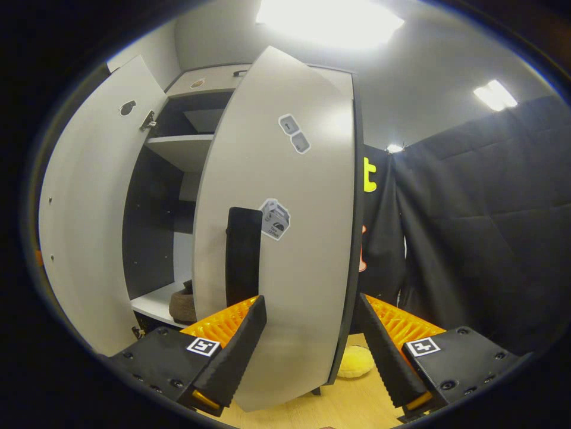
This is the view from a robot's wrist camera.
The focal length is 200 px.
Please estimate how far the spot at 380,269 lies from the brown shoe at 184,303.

around 98.2 centimetres

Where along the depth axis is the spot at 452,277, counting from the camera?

around 57.6 centimetres

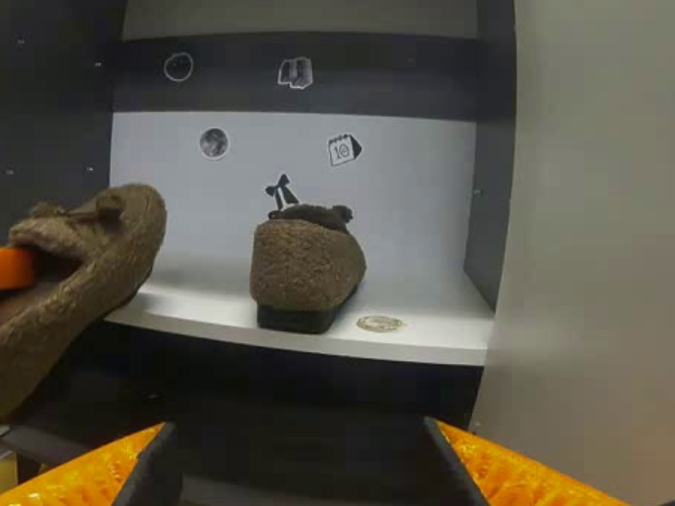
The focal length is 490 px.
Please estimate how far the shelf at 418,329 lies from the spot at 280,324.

around 10.8 centimetres

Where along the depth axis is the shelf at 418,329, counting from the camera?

around 36.4 centimetres

